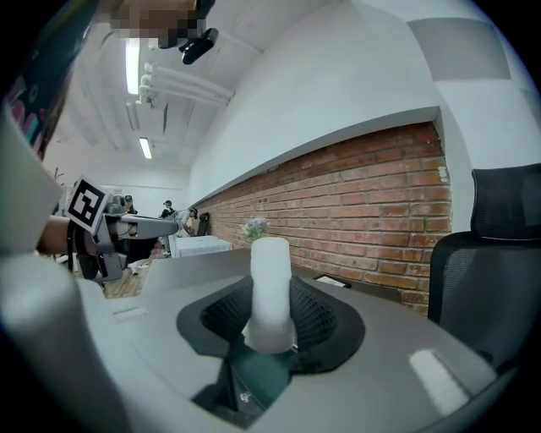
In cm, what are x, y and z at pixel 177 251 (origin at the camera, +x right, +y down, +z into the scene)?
(-95.7, 37.4, 106.1)

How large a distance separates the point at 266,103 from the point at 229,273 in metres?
1.19

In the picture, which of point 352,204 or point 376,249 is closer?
point 376,249

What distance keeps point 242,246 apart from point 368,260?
1088mm

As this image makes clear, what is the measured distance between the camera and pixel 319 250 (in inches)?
25.23

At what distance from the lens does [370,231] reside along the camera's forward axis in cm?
46.2

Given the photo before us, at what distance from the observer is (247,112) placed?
40.08 inches

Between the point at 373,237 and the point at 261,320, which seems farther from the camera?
the point at 373,237

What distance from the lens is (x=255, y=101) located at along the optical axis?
912mm

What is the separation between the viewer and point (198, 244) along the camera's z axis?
1252mm

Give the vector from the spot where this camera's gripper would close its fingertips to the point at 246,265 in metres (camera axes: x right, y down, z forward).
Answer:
(-0.161, 0.269, 0.640)

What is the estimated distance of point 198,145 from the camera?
2.96 m

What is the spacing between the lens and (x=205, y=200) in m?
2.45

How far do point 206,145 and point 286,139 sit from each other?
228.3cm

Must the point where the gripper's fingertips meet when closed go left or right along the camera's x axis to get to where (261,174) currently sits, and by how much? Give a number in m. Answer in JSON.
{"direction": "left", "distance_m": 0.092}

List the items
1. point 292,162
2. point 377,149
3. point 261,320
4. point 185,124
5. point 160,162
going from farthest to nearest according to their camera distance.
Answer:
point 160,162 > point 185,124 > point 292,162 > point 377,149 > point 261,320

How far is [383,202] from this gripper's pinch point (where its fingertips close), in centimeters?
56.4

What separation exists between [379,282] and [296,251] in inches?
18.61

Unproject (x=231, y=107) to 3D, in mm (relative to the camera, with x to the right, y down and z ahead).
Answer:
(-569, -1429, 1373)

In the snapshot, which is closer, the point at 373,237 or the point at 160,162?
the point at 373,237

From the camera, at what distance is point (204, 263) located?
0.75 meters

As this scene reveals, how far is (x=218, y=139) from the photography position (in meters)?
1.61

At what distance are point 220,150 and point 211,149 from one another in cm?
52.9

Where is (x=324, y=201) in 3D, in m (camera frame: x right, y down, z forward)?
(0.262, -0.064, 0.632)

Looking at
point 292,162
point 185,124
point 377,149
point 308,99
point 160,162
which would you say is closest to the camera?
point 377,149

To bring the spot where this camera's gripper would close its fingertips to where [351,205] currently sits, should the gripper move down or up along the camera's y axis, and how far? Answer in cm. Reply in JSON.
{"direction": "up", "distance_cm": 9.4}

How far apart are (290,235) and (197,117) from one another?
292.6cm
